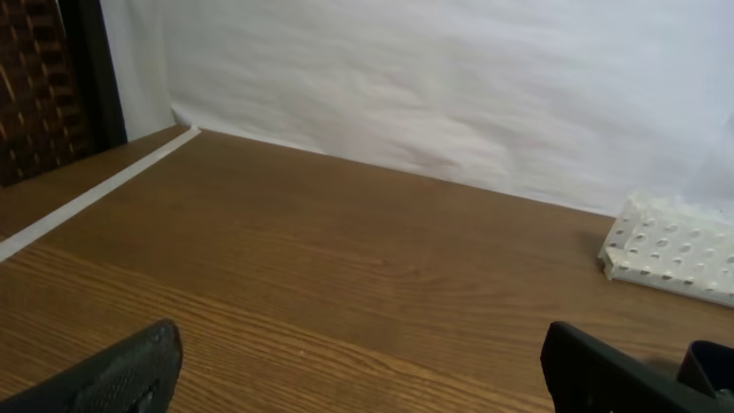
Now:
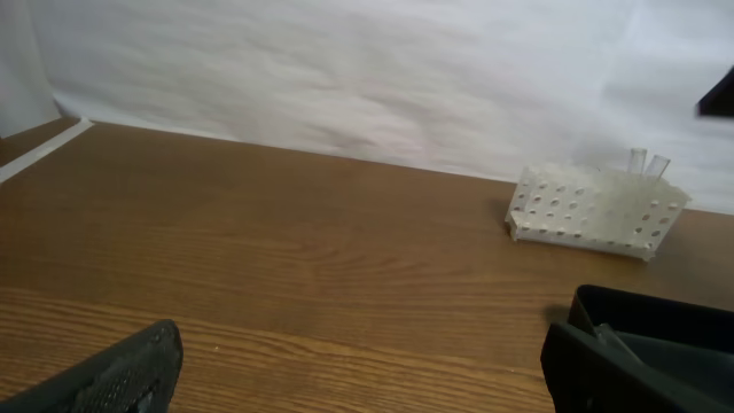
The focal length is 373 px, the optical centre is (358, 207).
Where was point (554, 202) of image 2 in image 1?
[661, 242]
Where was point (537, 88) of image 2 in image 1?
[645, 117]
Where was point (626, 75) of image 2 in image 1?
out of view
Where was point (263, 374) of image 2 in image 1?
[344, 384]
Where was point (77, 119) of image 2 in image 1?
[188, 127]
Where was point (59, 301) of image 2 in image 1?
[170, 289]
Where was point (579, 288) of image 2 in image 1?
[695, 344]
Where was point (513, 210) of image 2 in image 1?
[608, 246]
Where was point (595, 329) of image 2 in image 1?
[716, 393]
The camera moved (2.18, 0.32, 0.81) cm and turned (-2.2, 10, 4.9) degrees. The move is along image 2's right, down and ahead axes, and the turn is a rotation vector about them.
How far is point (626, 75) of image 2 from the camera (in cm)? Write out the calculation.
Same point in image 1: out of view, so can't triangulate
Depth ≈ 53.7 cm
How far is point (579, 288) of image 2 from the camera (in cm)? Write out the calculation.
Same point in image 1: (695, 344)
Lens distortion: small
With the camera's turn undone = (695, 344) rotated by (2.2, -10, -4.9) degrees = (597, 289)
Disparity in x = 597 − 579 = 18 px
Pixels from centre = 597 − 358 = 239 px
Depth = (focal length × move right − pixels from centre × move ahead) ÷ disparity = (373 × 2.18 − 239 × 0.81) ÷ 18 = (813.14 − 193.59) ÷ 18 = 619.55 ÷ 18 = 34.4 cm
